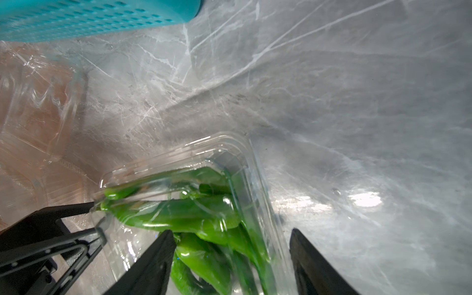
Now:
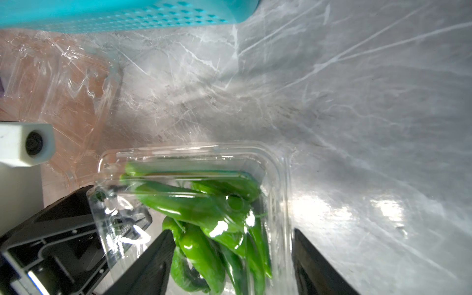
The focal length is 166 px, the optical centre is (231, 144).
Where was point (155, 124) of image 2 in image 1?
[122, 124]
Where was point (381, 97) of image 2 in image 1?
[306, 78]
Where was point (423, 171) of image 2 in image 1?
[345, 137]
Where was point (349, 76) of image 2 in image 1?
[280, 63]
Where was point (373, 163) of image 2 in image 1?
[308, 136]
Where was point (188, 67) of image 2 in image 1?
[147, 66]
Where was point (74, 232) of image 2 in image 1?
moved
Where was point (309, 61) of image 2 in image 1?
[248, 52]
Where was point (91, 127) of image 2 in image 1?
[60, 135]
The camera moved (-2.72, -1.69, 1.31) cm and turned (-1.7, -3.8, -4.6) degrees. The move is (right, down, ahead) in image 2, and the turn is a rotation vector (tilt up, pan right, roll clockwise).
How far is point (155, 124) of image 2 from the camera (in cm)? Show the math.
Match in image 1: (122, 124)
Lens distortion: small
Without the rotation = (122, 124) rotated by (1.7, 3.8, 4.6) degrees = (139, 112)
Shift in x = 139 - 155 = -16 px
Pixels from centre = 139 - 231 = -92 px
Depth = (focal length * move right - pixels from centre * move ahead) / shift = (166 * (-2.72) - (-92) * 1.31) / (-16) = (-451.52 - (-120.52)) / (-16) = -331 / (-16) = 20.7 cm
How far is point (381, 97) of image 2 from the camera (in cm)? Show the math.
Match in image 1: (306, 78)
Lens distortion: small
Without the rotation = (306, 78) rotated by (1.7, 3.8, 4.6) degrees = (326, 77)
Shift in x = 326 - 381 = -55 px
Pixels from centre = 326 - 231 = 95 px
Depth = (focal length * move right - pixels from centre * move ahead) / shift = (166 * (-2.72) - 95 * 1.31) / (-55) = (-451.52 - 124.45) / (-55) = -575.97 / (-55) = 10.5 cm
